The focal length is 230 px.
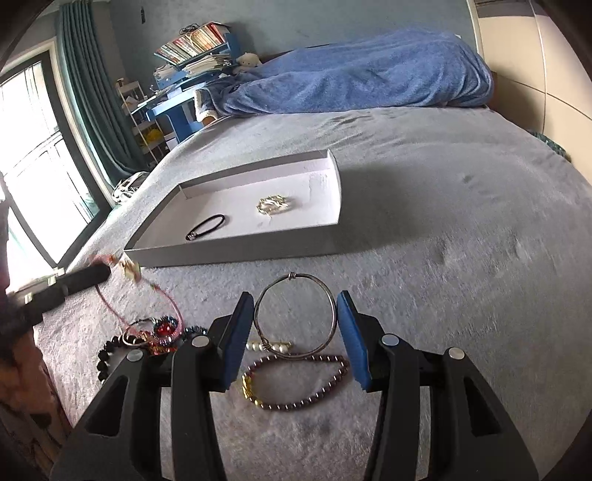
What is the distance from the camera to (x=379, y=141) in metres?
0.424

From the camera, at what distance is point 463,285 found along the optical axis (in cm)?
15.6

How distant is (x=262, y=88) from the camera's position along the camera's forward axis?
0.875m

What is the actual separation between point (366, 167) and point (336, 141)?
153mm

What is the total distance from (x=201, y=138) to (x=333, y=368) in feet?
2.837

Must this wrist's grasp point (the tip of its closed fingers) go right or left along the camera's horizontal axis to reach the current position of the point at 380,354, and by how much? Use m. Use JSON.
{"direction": "right", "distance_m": 0.031}

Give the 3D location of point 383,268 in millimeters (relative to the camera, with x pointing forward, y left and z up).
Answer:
(195, -82, -23)

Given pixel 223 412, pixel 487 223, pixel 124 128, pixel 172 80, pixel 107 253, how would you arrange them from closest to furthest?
pixel 223 412, pixel 487 223, pixel 107 253, pixel 172 80, pixel 124 128

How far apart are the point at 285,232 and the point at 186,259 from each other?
0.130 meters

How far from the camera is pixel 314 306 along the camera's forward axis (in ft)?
0.603

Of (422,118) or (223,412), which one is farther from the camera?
(422,118)

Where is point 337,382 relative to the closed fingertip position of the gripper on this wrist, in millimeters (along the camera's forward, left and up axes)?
(2, -29, -58)

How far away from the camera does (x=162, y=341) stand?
0.587ft

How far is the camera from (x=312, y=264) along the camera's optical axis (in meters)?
0.219

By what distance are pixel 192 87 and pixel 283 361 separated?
5.446ft

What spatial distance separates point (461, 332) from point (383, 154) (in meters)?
0.341

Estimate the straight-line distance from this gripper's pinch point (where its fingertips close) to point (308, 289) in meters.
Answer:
0.071

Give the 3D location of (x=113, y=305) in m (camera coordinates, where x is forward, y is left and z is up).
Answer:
(0.237, 0.251, -0.088)

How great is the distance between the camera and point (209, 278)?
23.7 cm

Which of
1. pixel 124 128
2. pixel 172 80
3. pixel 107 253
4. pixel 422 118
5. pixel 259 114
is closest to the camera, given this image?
pixel 107 253

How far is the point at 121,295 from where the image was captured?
24.8 centimetres

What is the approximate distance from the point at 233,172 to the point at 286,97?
0.715 meters

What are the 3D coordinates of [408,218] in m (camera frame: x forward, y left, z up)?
(0.234, -0.131, 0.028)

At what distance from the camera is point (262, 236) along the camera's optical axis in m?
0.212

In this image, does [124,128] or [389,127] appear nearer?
[389,127]

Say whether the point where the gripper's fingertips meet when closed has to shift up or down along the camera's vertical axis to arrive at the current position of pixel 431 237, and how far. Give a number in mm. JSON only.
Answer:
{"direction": "up", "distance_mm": 42}

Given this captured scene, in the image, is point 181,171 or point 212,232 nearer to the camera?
point 212,232
